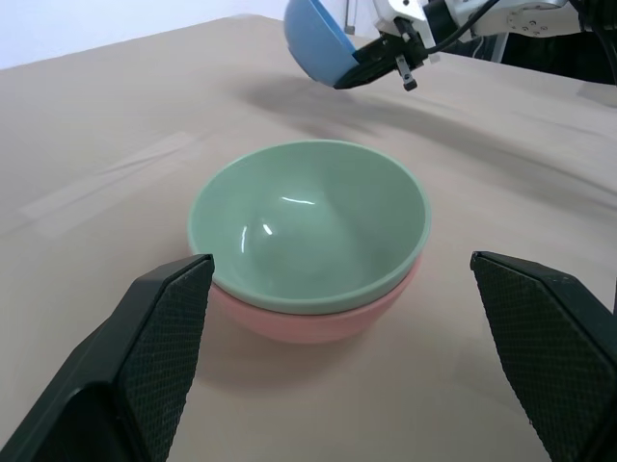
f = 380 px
The pink bowl at 317,322 has a depth from the camera of 17.2 cm.
The distance from the camera to the spot at pixel 511,176 is 37.3 cm.
Judging by eye, the spot at pixel 112,328 is 6.4 cm from the camera.
The segment joining the pink bowl at 317,322 and the spot at pixel 291,243 has a length of 10.1 cm.
The spot at pixel 360,379 sits 20.6 cm from the camera.
